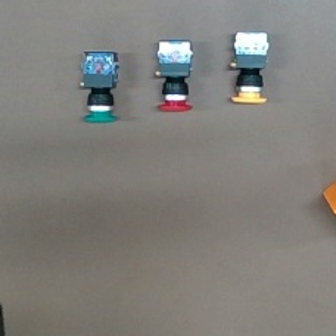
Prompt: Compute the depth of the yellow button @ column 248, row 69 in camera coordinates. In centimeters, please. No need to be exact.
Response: 62 cm

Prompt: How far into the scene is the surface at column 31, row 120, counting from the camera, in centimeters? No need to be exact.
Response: 68 cm

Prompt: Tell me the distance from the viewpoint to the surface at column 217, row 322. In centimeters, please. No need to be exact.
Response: 71 cm

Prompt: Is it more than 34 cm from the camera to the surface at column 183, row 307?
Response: yes

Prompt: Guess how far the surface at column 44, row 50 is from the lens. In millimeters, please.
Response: 657 mm

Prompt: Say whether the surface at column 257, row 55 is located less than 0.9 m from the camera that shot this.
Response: yes

